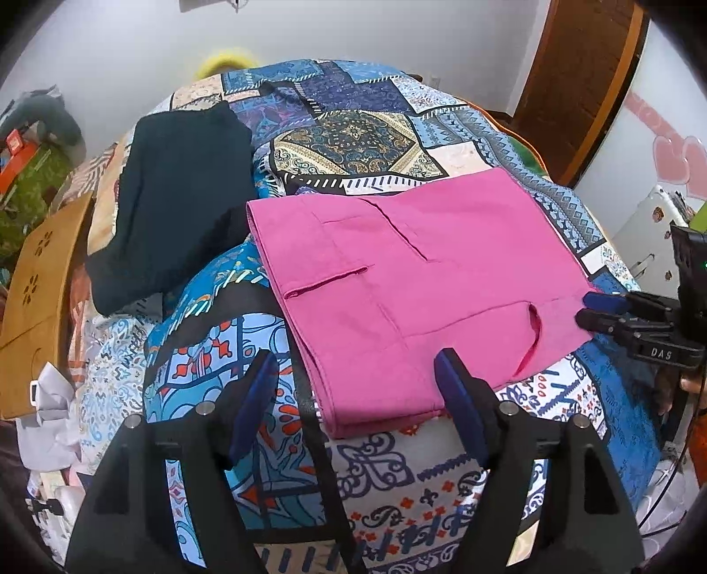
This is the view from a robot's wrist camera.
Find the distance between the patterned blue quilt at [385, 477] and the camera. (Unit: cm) 8.4
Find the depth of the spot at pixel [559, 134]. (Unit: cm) 132.8
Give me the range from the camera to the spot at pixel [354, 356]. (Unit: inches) 4.5
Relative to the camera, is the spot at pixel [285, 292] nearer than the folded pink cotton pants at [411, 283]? Yes.
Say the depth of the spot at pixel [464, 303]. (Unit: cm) 14.9
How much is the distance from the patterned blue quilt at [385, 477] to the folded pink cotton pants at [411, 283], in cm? 10.6
